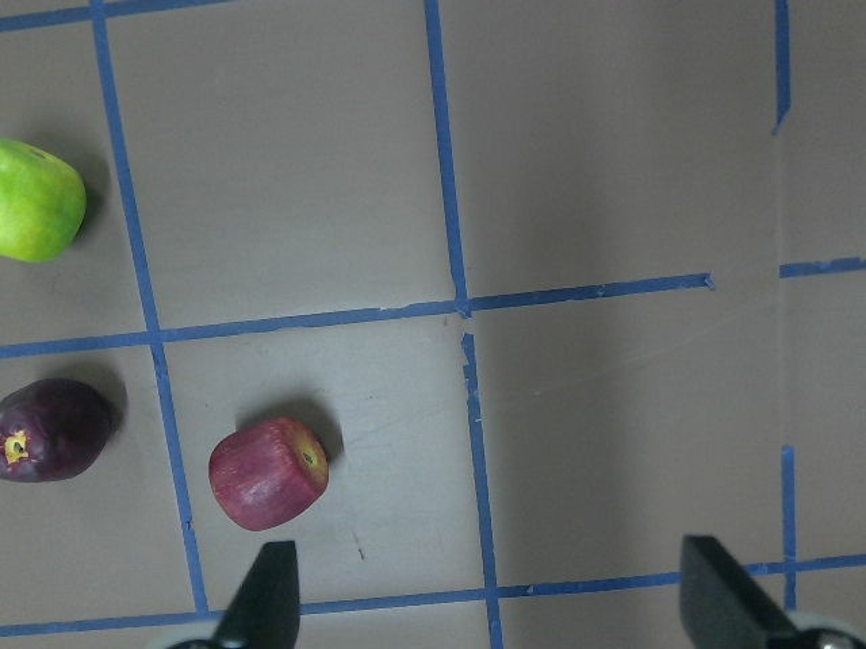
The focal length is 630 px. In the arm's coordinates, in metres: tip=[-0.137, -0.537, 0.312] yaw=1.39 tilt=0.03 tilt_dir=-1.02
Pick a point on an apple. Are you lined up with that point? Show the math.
Apple: at (43, 196)
Spot straight below the gripper: (464, 346)
Error right in the picture: about -0.277 m
Error up in the picture: about 0.116 m
Picture right, in the arm's axes = (cos(yaw), sin(yaw)) = (cos(1.39), sin(1.39)) = (0.180, 0.984)
Picture up, in the arm's axes = (-sin(yaw), cos(yaw)) = (-0.984, 0.180)
Move = error right * picture right + error up * picture up = -0.277 * (0.180, 0.984) + 0.116 * (-0.984, 0.180) = (-0.164, -0.252) m
Target = tip + move = (-0.137, -0.537) + (-0.164, -0.252) = (-0.301, -0.789) m
Distance to move = sqrt((-0.164)^2 + (-0.252)^2) = 0.301 m
Lined up (within 0.02 m)? 0.301 >= 0.02, so no
